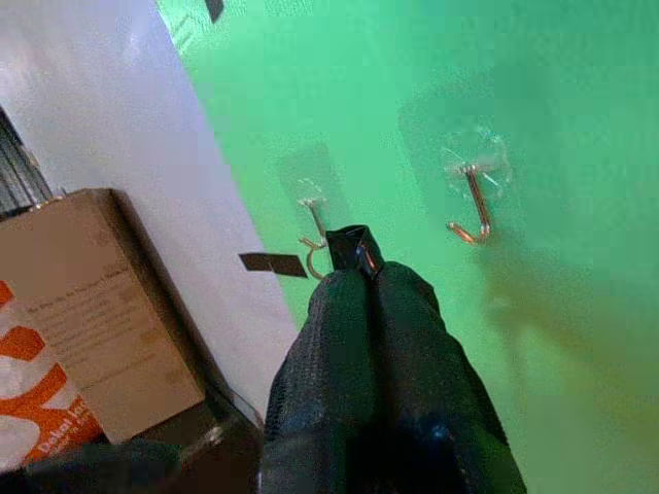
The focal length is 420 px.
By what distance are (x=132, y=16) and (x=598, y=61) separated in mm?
337

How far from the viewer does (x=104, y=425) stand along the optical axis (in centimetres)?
65.3

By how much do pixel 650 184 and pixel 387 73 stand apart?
0.082m

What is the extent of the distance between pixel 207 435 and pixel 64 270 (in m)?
0.320

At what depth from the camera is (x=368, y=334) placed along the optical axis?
0.231 ft

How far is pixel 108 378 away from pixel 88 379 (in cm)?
3.0

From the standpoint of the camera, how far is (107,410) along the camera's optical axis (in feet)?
2.132

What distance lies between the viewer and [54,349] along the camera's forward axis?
622mm

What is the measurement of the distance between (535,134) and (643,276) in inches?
1.74

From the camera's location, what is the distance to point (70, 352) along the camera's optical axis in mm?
627

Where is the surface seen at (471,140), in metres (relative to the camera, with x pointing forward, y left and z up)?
(0.124, -0.042, 0.030)

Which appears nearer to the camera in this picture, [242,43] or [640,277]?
[640,277]

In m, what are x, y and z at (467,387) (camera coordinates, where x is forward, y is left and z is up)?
(0.062, -0.021, -0.022)

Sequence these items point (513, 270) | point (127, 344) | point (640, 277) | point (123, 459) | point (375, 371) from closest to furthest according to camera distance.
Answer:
1. point (375, 371)
2. point (640, 277)
3. point (513, 270)
4. point (123, 459)
5. point (127, 344)

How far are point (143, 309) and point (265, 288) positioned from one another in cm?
38.1

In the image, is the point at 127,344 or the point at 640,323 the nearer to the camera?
the point at 640,323

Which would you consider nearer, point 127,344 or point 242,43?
point 242,43

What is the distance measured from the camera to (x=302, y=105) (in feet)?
0.611

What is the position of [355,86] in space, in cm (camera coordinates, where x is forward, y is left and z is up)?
(15.3, -1.0, 5.7)

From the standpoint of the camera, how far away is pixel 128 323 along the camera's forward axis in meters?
0.636

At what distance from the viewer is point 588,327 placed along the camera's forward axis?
0.388 feet

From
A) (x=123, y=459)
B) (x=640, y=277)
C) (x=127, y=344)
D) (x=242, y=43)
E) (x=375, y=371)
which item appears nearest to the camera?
(x=375, y=371)

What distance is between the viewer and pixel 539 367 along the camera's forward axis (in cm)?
13.8
